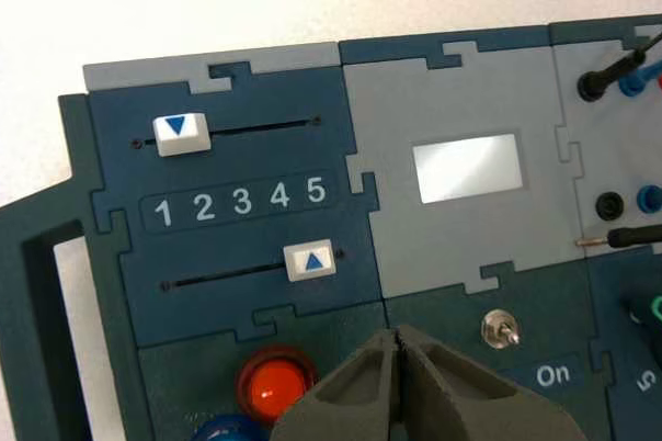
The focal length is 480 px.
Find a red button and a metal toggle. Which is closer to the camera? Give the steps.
Red button: at (274, 382), depth ≈ 18.3 cm
Metal toggle: at (499, 327), depth ≈ 20.9 cm
Compare the depths: 18.3 < 20.9
Answer: red button
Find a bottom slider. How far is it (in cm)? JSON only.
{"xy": [310, 261], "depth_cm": 17.9}
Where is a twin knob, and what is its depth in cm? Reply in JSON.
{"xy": [177, 127], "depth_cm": 16.8}
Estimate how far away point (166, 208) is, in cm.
18.1
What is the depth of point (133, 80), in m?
0.179
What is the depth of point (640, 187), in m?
0.224
